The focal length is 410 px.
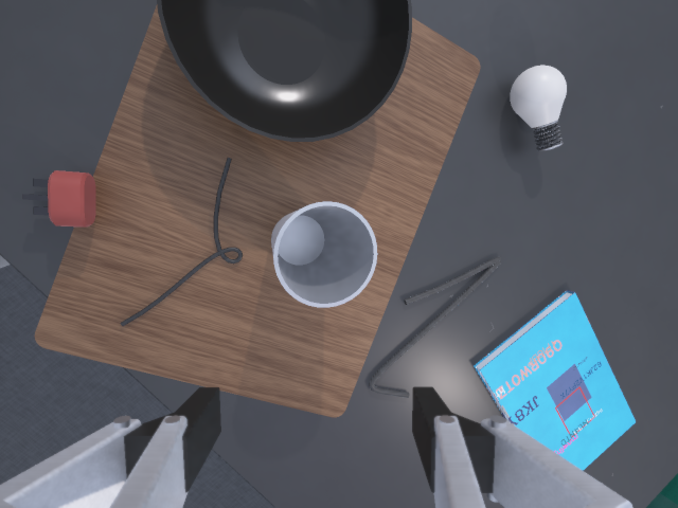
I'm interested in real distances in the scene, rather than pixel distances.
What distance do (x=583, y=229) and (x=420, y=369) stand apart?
26.1 centimetres

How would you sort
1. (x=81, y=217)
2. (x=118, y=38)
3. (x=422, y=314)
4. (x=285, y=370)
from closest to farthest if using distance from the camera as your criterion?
(x=81, y=217)
(x=118, y=38)
(x=285, y=370)
(x=422, y=314)

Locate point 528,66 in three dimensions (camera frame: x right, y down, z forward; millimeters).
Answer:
(204, -203, 445)

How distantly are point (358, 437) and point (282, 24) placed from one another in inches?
16.47

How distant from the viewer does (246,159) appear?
1.234 ft

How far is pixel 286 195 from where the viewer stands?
1.282ft

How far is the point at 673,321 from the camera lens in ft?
1.84

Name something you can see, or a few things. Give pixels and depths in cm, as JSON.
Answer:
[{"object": "cup", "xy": [324, 253], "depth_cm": 39.5}, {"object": "book", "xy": [558, 383], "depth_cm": 50.2}, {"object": "bulb", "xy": [540, 103], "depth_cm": 40.3}, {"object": "plug", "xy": [67, 198], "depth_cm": 30.9}, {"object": "bowl", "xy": [290, 60], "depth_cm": 37.1}]

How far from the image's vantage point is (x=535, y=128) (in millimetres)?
427

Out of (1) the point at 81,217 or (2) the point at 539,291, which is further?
(2) the point at 539,291

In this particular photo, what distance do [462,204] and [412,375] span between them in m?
0.20

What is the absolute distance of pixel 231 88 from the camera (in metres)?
0.35

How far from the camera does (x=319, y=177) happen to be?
397 mm

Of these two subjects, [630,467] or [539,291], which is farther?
[630,467]

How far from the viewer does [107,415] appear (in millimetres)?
1242

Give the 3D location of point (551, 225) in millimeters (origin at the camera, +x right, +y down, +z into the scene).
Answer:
(249, -33, 482)

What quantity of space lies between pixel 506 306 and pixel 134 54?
1.481ft

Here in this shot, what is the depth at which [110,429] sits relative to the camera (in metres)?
0.12
